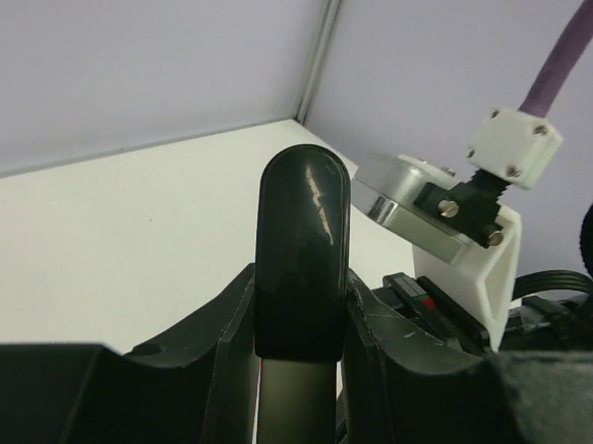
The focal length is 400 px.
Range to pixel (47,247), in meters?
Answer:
about 0.469 m
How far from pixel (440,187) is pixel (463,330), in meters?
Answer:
about 0.053 m
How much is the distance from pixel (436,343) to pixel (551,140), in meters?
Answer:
about 0.070 m
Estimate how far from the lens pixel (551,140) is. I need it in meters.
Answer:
about 0.108 m
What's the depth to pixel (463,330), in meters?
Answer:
about 0.140 m
